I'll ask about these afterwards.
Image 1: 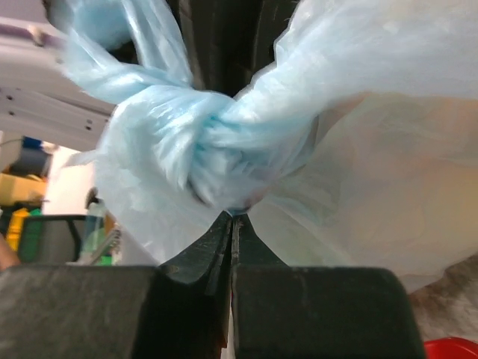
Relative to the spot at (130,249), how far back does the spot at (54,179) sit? 142.6 centimeters
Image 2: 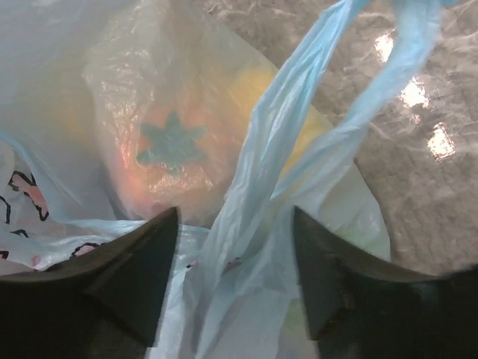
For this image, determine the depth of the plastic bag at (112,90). 19.0 centimeters
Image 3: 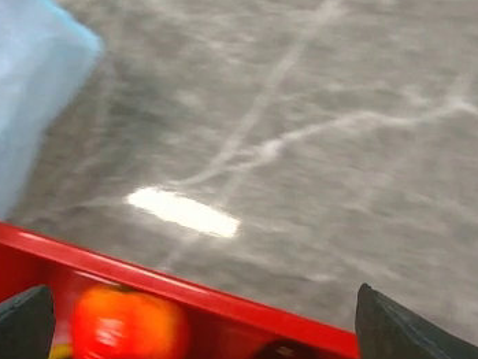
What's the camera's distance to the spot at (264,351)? 34.4 centimeters
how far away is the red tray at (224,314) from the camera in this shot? 31.3 centimeters
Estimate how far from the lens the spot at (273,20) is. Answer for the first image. 14.6 centimeters
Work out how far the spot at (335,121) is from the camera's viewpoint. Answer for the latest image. 41.0 centimeters
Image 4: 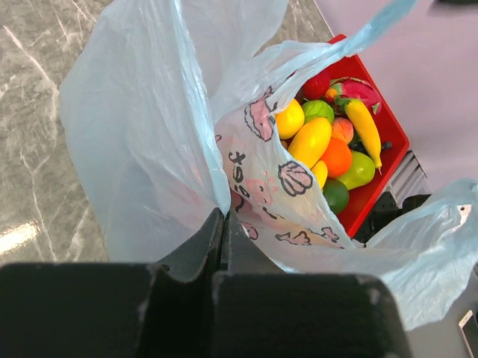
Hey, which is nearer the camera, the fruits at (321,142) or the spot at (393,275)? The spot at (393,275)
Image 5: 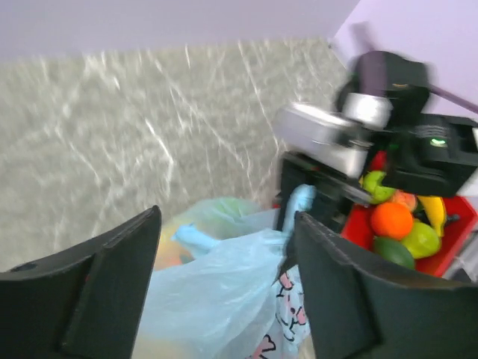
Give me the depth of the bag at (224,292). 25.7 centimeters
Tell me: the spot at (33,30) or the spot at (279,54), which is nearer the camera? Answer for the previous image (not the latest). The spot at (279,54)
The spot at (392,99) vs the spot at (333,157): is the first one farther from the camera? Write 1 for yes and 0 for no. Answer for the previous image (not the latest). 1
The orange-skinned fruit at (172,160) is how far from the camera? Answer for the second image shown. 18.1 centimeters
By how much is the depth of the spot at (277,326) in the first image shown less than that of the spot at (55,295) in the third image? 38.0 centimeters
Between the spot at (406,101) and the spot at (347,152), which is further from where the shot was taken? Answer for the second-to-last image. The spot at (406,101)
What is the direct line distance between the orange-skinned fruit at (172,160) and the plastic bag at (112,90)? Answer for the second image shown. 6.3 centimeters
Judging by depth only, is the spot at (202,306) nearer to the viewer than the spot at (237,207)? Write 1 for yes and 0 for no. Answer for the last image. 1
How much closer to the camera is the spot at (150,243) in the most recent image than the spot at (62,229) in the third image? 29.1 centimeters
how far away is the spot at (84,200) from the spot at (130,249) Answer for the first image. 130.7 centimeters
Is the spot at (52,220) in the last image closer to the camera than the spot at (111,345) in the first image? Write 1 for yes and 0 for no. 0
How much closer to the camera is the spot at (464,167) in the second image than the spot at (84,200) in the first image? 174.1 centimeters
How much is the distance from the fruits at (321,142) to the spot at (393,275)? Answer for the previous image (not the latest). 35.6 centimeters
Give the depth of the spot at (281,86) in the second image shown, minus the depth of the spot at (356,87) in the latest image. -12.0 centimeters
